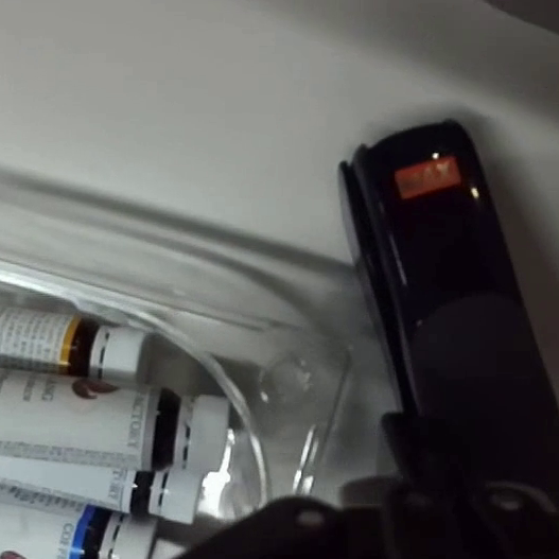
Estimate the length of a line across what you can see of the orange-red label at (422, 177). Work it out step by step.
Actual span ≈ 1.5 cm
Endpoints: (397, 185), (457, 168)
Span in pixels = √((457 - 397)² + (185 - 168)²) = 62 px
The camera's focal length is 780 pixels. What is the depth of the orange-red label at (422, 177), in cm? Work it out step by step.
Distance = focal length × actual span / span in pixels = 780 × 1.5 / 62 = 18.9 cm
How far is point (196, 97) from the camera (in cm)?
23.3
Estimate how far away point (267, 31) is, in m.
0.230
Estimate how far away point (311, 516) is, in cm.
12.0
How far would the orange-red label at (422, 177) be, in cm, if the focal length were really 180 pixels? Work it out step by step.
Distance = focal length × actual span / span in pixels = 180 × 1.5 / 62 = 4.4 cm
